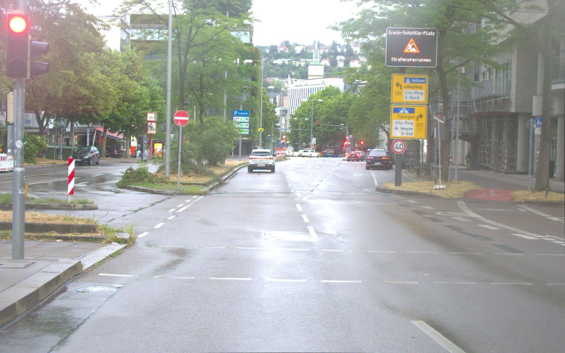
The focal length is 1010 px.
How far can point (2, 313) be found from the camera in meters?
8.84

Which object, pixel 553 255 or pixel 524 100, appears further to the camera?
pixel 524 100

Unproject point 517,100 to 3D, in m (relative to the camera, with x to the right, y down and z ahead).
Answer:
(16.36, -4.98, 69.74)

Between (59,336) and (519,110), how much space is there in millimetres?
61825

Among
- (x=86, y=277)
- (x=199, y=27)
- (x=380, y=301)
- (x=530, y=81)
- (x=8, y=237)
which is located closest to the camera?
(x=380, y=301)

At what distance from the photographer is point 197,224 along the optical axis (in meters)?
22.0

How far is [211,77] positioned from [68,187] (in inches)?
1251

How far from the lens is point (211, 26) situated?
184 ft

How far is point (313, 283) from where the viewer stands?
1236 cm

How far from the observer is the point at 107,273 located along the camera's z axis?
12.7 metres

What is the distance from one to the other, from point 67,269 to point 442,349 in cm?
534

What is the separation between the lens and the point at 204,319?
9522 mm

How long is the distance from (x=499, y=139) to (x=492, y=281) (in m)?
65.2

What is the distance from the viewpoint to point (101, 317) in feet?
31.7

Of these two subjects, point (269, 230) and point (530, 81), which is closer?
point (269, 230)

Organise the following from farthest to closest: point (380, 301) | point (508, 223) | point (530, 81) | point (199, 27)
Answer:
point (530, 81), point (199, 27), point (508, 223), point (380, 301)

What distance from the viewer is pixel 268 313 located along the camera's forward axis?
10062 mm

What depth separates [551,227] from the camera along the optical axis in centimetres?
2399

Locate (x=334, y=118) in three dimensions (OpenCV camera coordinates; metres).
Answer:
(2.26, -2.28, 42.12)

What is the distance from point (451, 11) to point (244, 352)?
3697cm

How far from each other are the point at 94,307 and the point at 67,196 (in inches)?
698

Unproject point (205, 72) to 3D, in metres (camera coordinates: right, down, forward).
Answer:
(-4.45, -5.88, 59.46)
